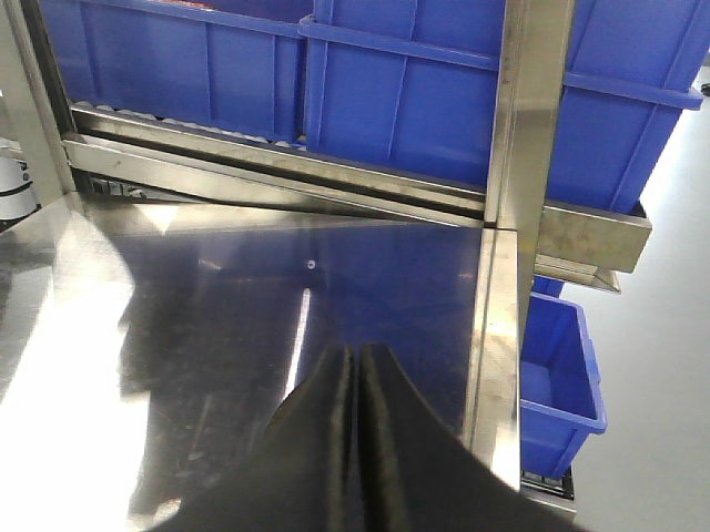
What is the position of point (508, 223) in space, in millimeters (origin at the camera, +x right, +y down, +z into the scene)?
(181, -30, 642)

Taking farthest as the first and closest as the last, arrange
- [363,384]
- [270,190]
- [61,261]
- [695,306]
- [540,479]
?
[695,306] → [540,479] → [270,190] → [61,261] → [363,384]

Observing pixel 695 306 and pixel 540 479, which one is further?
pixel 695 306

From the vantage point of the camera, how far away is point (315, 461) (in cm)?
7.3

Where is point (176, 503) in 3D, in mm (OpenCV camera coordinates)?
(-111, 160, 347)

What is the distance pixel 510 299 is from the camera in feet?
1.74

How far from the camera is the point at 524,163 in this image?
60.0 centimetres

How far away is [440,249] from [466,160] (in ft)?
0.54

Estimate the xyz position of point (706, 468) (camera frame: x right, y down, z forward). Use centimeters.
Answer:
(84.5, 52.8, 132.5)

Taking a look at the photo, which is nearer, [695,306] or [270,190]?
[270,190]

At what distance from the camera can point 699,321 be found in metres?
1.81

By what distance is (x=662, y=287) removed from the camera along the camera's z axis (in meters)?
1.99

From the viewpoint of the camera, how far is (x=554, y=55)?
535 millimetres

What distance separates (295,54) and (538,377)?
97.2 centimetres

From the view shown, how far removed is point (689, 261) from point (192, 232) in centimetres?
211.6

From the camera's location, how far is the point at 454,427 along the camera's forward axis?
397mm

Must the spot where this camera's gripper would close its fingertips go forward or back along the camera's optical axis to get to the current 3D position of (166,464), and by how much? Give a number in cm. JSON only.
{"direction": "forward", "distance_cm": 25.2}

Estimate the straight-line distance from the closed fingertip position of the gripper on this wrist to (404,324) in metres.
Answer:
0.38

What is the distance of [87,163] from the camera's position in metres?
0.75

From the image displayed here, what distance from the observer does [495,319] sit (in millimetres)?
502

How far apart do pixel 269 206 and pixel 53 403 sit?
14.56 inches

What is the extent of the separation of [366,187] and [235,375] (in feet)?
1.15

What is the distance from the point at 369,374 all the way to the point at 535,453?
1125 millimetres

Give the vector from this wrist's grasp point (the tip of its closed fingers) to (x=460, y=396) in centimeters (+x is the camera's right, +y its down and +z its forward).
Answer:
(8.2, 8.3, 30.1)

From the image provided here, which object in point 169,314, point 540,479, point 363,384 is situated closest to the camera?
point 363,384

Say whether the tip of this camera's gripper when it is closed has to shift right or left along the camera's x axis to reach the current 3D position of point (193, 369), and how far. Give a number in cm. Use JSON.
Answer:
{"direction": "left", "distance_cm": 13.1}

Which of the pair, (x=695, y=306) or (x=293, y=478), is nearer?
(x=293, y=478)
